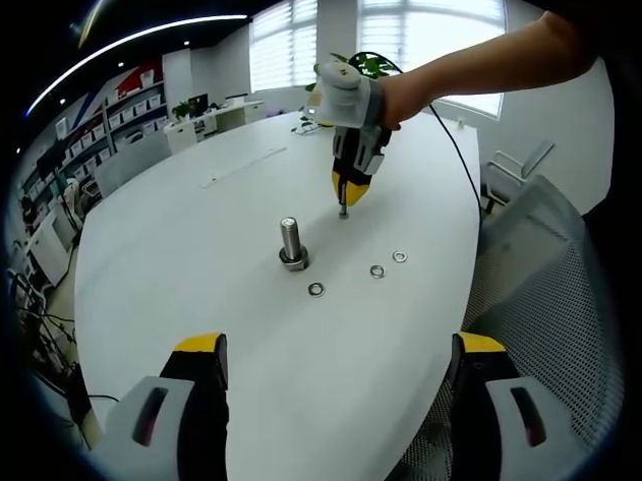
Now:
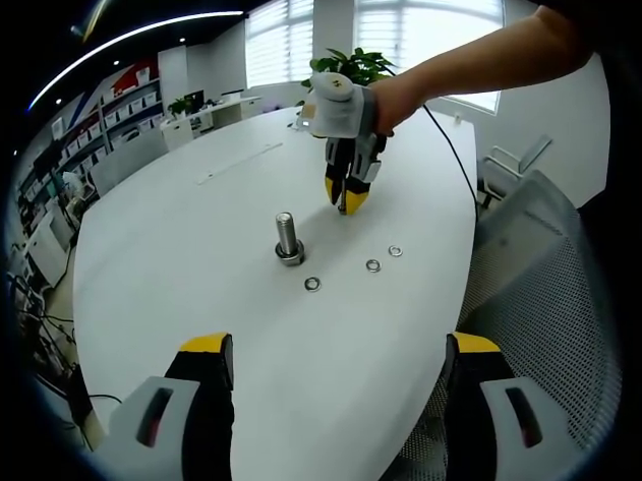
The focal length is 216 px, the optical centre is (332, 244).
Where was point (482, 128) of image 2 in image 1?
[485, 133]
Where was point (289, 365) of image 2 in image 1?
[292, 370]
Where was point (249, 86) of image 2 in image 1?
[253, 91]
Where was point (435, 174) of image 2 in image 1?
[439, 179]
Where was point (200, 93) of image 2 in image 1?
[205, 96]
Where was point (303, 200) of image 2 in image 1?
[307, 205]
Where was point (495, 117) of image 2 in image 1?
[498, 122]
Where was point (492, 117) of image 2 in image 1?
[496, 122]
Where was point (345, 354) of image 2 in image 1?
[348, 360]
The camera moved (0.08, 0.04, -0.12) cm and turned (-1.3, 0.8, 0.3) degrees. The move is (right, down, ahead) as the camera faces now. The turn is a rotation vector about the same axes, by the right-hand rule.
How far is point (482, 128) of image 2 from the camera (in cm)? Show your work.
Same point in image 1: (485, 133)
Lens distortion: too large to triangulate
Depth by eye ≈ 183.1 cm
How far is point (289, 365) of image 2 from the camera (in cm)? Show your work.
Same point in image 1: (292, 370)
Lens distortion: too large to triangulate
Depth by eye ≈ 17.9 cm
